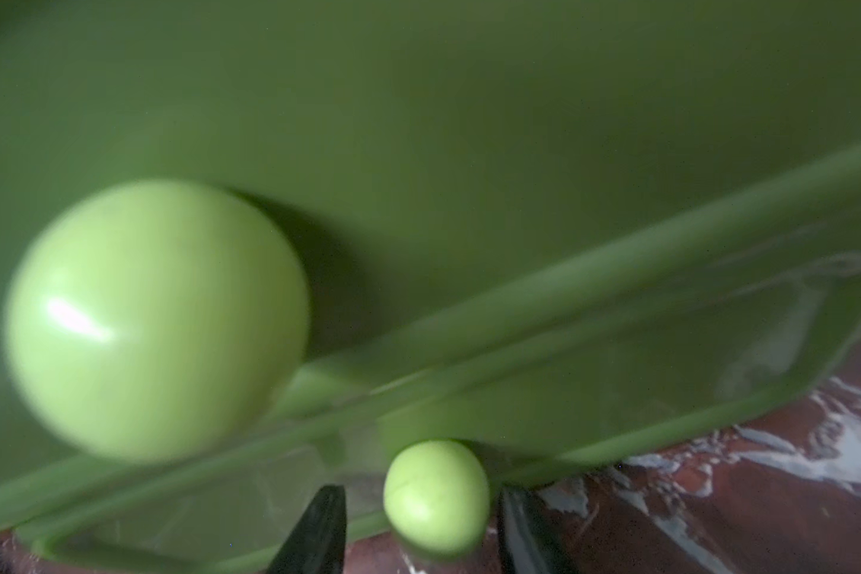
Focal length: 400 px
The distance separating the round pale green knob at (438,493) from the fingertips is 1.5 cm.
